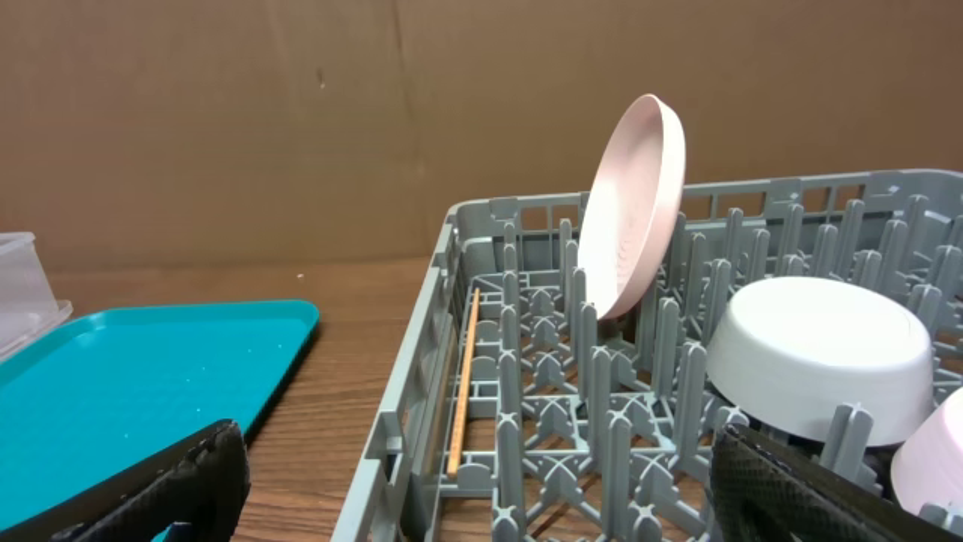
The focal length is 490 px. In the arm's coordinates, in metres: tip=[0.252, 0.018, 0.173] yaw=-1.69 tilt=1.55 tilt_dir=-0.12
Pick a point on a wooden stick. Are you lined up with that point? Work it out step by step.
Wooden stick: at (473, 321)
Spot straight below the gripper: below the image
Error right in the image ≈ -0.022 m
Error up in the image ≈ 0.316 m
Image right, in the arm's axes = (cos(yaw), sin(yaw)) = (cos(-1.69), sin(-1.69)) = (-0.119, -0.993)
Image up, in the arm's axes = (-sin(yaw), cos(yaw)) = (0.993, -0.119)
Move = error right × image right + error up × image up = -0.022 × (-0.119, -0.993) + 0.316 × (0.993, -0.119) = (0.316, -0.016) m
Goal = tip + move = (0.252, 0.018) + (0.316, -0.016) = (0.568, 0.002) m
Distance to move = √(0.316² + (-0.016)²) = 0.316 m
Lined up (within 0.02 m)? 0.316 ≥ 0.02, so no
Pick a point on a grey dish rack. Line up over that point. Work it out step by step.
Grey dish rack: at (604, 384)
Spot straight below the gripper: below the image
Error right in the image ≈ 0.060 m
Error up in the image ≈ 0.147 m
Image right, in the arm's axes = (cos(yaw), sin(yaw)) = (cos(-1.69), sin(-1.69)) = (-0.119, -0.993)
Image up, in the arm's axes = (-sin(yaw), cos(yaw)) = (0.993, -0.119)
Move = error right × image right + error up × image up = 0.060 × (-0.119, -0.993) + 0.147 × (0.993, -0.119) = (0.139, -0.077) m
Goal = tip + move = (0.252, 0.018) + (0.139, -0.077) = (0.391, -0.059) m
Distance to move = √(0.139² + (-0.077)²) = 0.159 m
Lined up before the move (within 0.02 m)? 0.159 ≥ 0.02, so no
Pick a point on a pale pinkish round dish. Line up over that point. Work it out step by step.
Pale pinkish round dish: at (637, 187)
Spot straight below the gripper: below the image
Error right in the image ≈ 0.129 m
Error up in the image ≈ 0.335 m
Image right, in the arm's axes = (cos(yaw), sin(yaw)) = (cos(-1.69), sin(-1.69)) = (-0.119, -0.993)
Image up, in the arm's axes = (-sin(yaw), cos(yaw)) = (0.993, -0.119)
Move = error right × image right + error up × image up = 0.129 × (-0.119, -0.993) + 0.335 × (0.993, -0.119) = (0.317, -0.168) m
Goal = tip + move = (0.252, 0.018) + (0.317, -0.168) = (0.569, -0.150) m
Distance to move = √(0.317² + (-0.168)²) = 0.359 m
Lined up before the move (within 0.02 m)? 0.359 ≥ 0.02, so no
